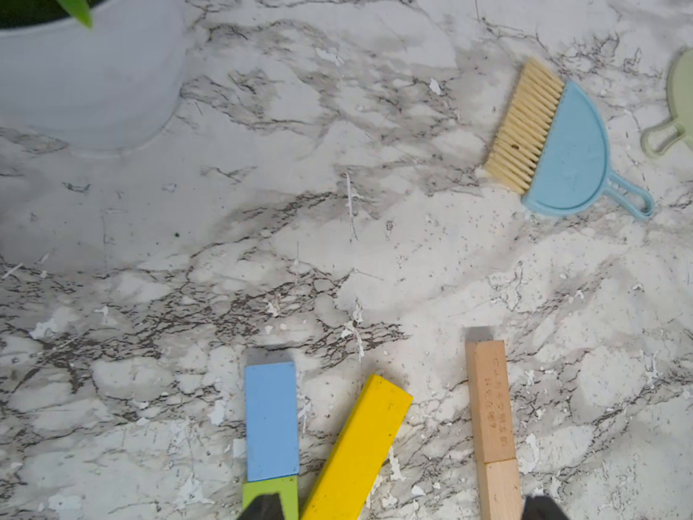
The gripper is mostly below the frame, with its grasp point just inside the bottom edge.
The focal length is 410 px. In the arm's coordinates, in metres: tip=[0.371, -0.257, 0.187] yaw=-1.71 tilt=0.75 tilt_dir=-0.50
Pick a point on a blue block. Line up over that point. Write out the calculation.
Blue block: at (271, 420)
Spot straight below the gripper: (313, 429)
Error right in the picture: about -0.025 m
Error up in the picture: about 0.007 m
Picture right, in the arm's axes = (cos(yaw), sin(yaw)) = (cos(-1.71), sin(-1.71)) = (-0.139, -0.990)
Picture up, in the arm's axes = (-sin(yaw), cos(yaw)) = (0.990, -0.139)
Move = error right * picture right + error up * picture up = -0.025 * (-0.139, -0.990) + 0.007 * (0.990, -0.139) = (0.010, 0.024) m
Target = tip + move = (0.371, -0.257) + (0.010, 0.024) = (0.381, -0.233) m
Length of the move = sqrt(0.010^2 + 0.024^2) = 0.026 m
Lined up before moving (within 0.02 m)? 0.026 >= 0.02, so no
